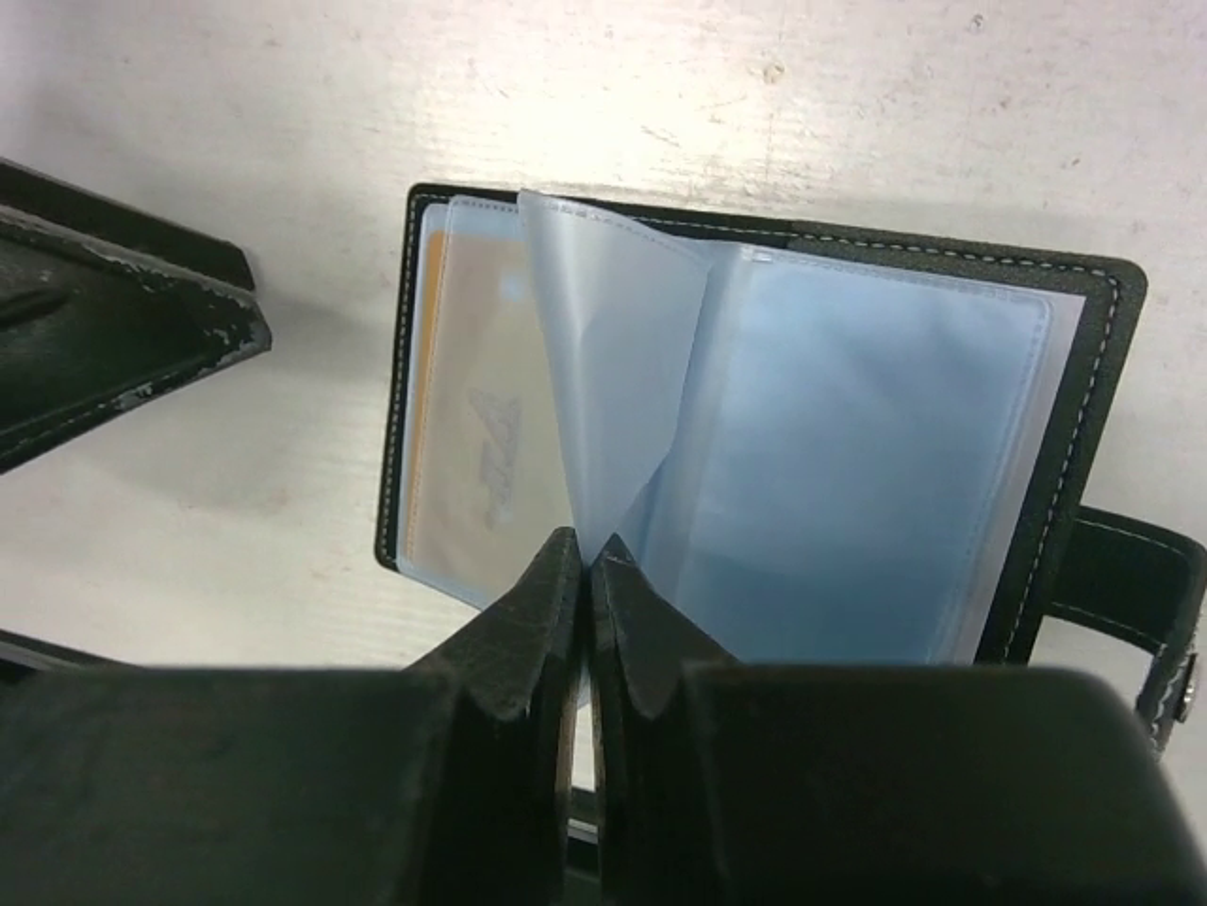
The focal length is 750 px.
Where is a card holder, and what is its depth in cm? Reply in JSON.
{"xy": [819, 508], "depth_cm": 14.2}
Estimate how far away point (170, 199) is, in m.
0.208
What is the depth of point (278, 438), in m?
0.214
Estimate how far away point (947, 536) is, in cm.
13.8
